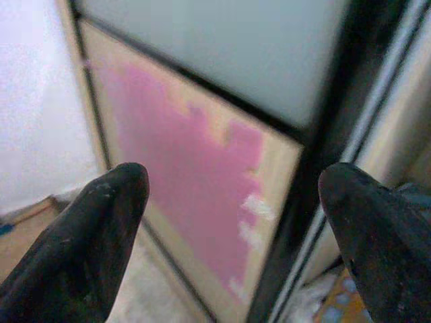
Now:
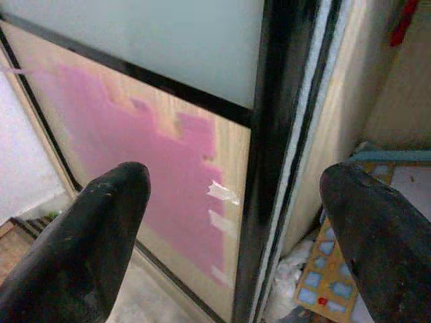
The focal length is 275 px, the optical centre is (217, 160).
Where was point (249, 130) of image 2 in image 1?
[298, 149]
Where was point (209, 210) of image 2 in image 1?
[241, 221]
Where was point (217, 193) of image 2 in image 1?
[253, 206]
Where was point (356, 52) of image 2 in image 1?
[417, 88]
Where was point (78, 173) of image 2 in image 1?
hidden
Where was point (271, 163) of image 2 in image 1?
[316, 185]
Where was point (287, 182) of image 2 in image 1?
hidden
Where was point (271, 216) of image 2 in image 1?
[304, 238]
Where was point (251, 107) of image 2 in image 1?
[306, 127]
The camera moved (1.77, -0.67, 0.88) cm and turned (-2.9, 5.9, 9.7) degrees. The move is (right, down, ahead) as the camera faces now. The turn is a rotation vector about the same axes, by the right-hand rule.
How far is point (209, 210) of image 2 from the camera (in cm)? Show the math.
In image 1: (241, 221)
Lens distortion: small
Without the rotation = (241, 221) rotated by (2.9, -5.9, -9.7) degrees = (221, 204)
Shift in x = 221 - 209 = 12 px
Pixels from centre = 221 - 217 = 4 px
Depth = (focal length * move right - pixels from centre * move ahead) / shift = (275 * 1.77 - 4 * 0.88) / 12 = (486.75 - 3.52) / 12 = 483.23 / 12 = 40.3 cm
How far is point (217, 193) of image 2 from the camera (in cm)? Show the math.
In image 1: (253, 206)
Lens distortion: small
Without the rotation = (253, 206) rotated by (2.9, -5.9, -9.7) degrees = (230, 187)
Shift in x = 230 - 217 = 13 px
Pixels from centre = 230 - 217 = 13 px
Depth = (focal length * move right - pixels from centre * move ahead) / shift = (275 * 1.77 - 13 * 0.88) / 13 = (486.75 - 11.44) / 13 = 475.31 / 13 = 36.6 cm
